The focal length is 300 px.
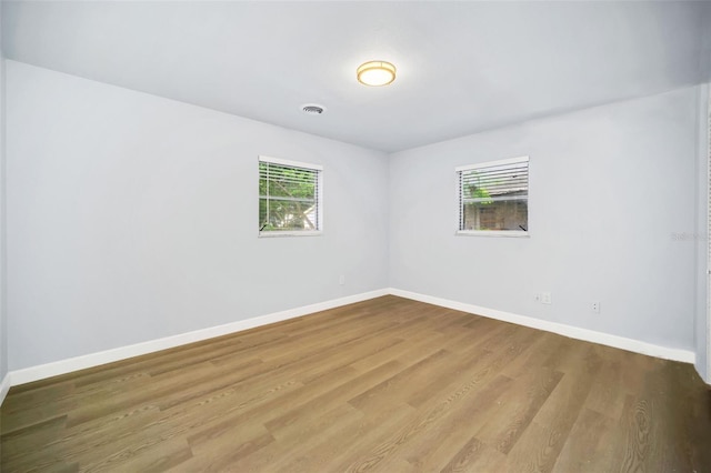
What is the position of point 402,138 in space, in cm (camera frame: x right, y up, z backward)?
(70, 146, -439)

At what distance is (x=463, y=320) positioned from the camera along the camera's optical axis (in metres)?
3.88

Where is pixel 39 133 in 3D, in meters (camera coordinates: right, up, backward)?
(-2.56, 0.83, -2.40)

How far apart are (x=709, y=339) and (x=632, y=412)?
3.39 ft

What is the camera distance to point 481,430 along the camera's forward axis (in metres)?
1.79

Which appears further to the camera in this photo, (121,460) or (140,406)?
(140,406)

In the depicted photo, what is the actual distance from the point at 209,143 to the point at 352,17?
220cm

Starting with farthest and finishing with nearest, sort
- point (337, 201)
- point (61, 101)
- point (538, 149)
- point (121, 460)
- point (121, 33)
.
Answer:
point (337, 201) > point (538, 149) > point (61, 101) > point (121, 33) > point (121, 460)

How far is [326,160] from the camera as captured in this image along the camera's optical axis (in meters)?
4.40

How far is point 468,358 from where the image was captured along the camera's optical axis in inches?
109

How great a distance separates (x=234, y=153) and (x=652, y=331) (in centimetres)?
473

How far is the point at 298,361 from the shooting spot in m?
2.72

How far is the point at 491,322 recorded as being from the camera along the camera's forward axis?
3791mm

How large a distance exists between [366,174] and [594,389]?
152 inches

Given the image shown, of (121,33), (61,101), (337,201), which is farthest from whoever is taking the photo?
(337,201)

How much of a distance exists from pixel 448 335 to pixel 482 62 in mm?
2675

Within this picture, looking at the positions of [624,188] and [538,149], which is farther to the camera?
[538,149]

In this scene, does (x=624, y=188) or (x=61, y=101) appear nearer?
(x=61, y=101)

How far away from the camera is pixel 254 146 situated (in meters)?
3.65

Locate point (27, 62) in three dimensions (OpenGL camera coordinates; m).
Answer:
(-2.59, 1.37, -2.34)

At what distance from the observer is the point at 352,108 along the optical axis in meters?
3.26

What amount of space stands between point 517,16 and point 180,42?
7.36 feet

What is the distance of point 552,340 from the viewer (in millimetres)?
3211
